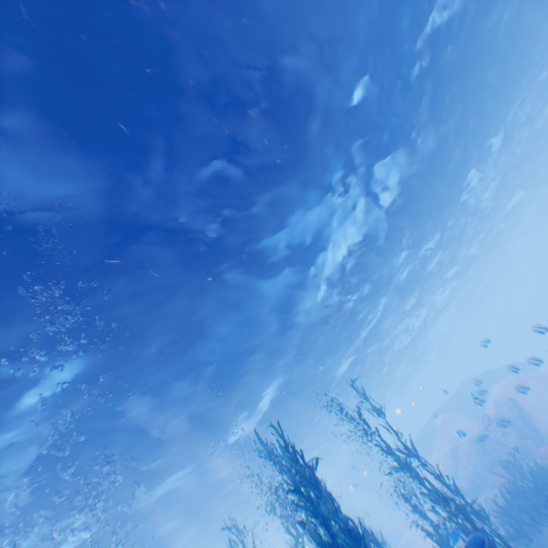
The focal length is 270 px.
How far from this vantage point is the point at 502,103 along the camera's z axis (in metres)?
17.8

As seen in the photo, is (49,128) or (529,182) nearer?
(49,128)

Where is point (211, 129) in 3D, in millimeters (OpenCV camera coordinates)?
(-1828, -4190, 7957)

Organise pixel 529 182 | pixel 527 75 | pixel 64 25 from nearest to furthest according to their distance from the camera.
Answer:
pixel 64 25 → pixel 527 75 → pixel 529 182

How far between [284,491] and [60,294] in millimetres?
7970

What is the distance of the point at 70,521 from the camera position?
1286 centimetres

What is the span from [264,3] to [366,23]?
13.6ft

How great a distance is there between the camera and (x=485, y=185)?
23391 millimetres

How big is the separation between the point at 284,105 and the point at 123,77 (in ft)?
15.5

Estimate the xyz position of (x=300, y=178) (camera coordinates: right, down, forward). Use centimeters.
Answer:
(103, -378, 1084)

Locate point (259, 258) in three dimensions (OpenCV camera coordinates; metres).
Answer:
(-0.60, -0.68, 11.70)

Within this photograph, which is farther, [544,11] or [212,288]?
[544,11]

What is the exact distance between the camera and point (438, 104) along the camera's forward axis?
13.8 m

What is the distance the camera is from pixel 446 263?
2764cm

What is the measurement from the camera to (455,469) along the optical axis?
23312 mm

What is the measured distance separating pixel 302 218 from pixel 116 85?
7.81 meters

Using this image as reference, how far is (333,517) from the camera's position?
6223mm

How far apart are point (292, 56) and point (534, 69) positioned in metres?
20.6

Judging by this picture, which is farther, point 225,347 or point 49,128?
point 225,347

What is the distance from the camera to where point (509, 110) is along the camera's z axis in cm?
1894

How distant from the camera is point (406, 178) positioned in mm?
15438

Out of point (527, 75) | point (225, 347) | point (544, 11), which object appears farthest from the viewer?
point (527, 75)

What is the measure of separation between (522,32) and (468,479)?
28289mm
